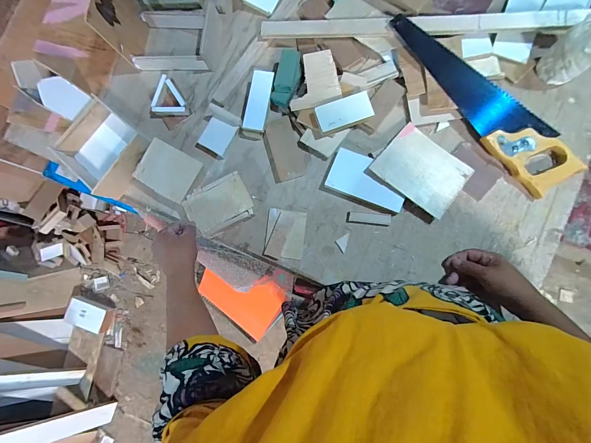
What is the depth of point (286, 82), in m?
0.560
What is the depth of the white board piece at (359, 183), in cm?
54.9
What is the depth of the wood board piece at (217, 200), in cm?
55.5
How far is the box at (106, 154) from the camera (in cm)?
60.2
